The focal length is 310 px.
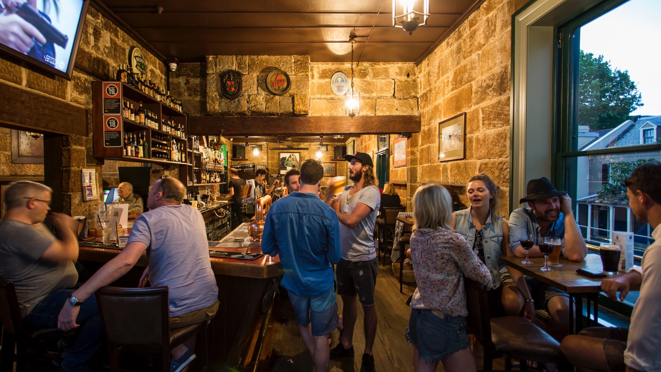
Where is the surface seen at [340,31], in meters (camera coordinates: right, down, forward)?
(0.15, -2.28, 4.62)

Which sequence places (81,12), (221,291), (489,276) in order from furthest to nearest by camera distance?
(81,12) → (221,291) → (489,276)

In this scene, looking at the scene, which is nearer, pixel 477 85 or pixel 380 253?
pixel 477 85

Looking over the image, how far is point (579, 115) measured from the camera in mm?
2824

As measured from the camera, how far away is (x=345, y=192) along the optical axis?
9.34 feet

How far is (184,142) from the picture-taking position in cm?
577

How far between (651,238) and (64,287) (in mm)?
4099

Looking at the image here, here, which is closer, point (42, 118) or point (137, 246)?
point (137, 246)

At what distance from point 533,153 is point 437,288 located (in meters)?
2.12

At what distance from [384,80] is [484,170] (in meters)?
2.90

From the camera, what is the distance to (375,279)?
257 centimetres

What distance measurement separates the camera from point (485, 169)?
3701mm

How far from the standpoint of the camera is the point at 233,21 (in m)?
4.23

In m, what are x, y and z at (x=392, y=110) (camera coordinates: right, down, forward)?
(1.16, -1.42, 5.86)

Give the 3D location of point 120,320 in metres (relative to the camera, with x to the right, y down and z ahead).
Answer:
(-1.04, 0.67, 1.56)

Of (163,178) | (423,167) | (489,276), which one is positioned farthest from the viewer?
(423,167)

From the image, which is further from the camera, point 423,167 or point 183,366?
point 423,167

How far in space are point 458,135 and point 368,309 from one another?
2.90 metres

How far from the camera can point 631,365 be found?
124 cm

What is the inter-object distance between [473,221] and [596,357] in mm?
1073

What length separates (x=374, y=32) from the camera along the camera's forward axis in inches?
183

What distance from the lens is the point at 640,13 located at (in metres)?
2.23

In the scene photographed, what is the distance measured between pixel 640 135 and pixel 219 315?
134 inches
